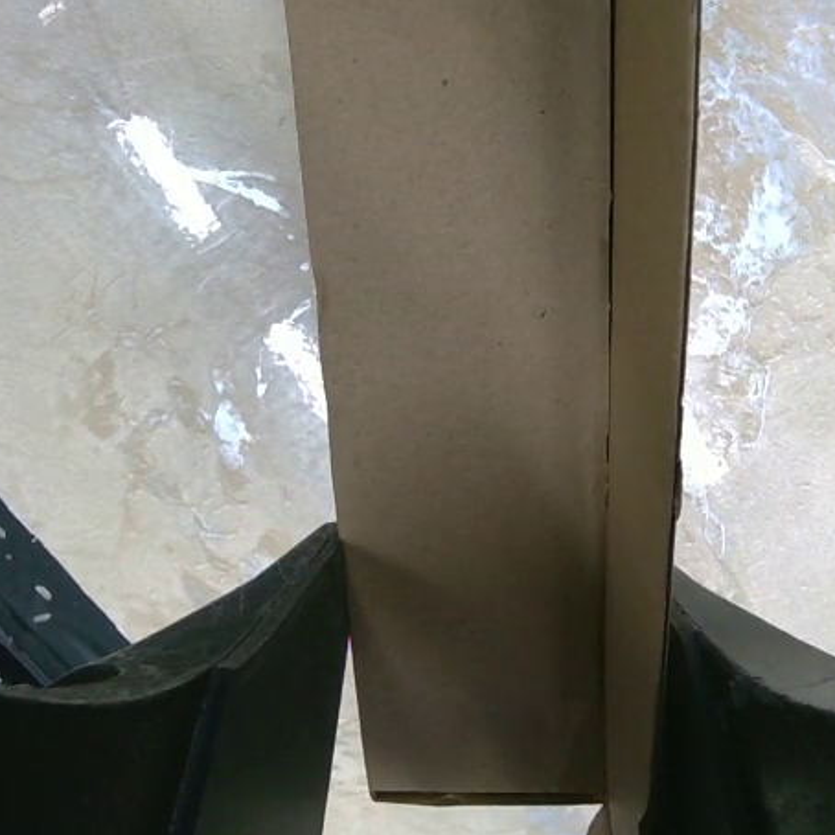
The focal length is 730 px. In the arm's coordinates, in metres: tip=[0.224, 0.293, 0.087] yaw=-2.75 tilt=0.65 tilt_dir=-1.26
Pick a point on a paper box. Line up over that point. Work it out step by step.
Paper box: at (504, 309)
Where the gripper would land: (478, 537)
Error right in the picture ≈ 0.004 m
Error up in the picture ≈ 0.047 m
Picture right, in the arm's axes = (cos(yaw), sin(yaw)) = (cos(-2.75), sin(-2.75)) = (-0.924, -0.382)
Picture up, in the arm's axes = (-sin(yaw), cos(yaw)) = (0.382, -0.924)
Move = error right × picture right + error up × picture up = 0.004 × (-0.924, -0.382) + 0.047 × (0.382, -0.924) = (0.014, -0.045) m
New position = tip + move = (0.224, 0.293) + (0.014, -0.045) = (0.238, 0.248) m
Distance to move = √(0.014² + (-0.045)²) = 0.047 m
Already lined up (within 0.02 m)? 0.047 ≥ 0.02, so no
